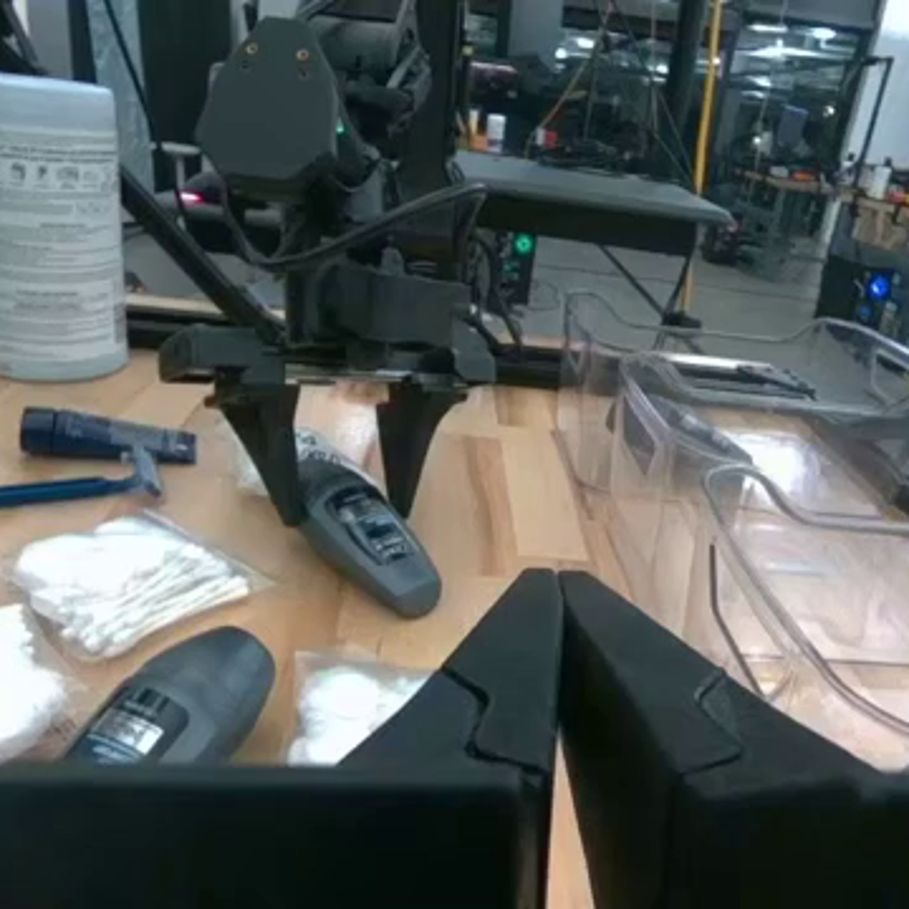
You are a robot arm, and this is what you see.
State the distance between the gripper fingertips and the case located at (377, 549). [m] A rough figure will do. Just the number. Answer: 0.30
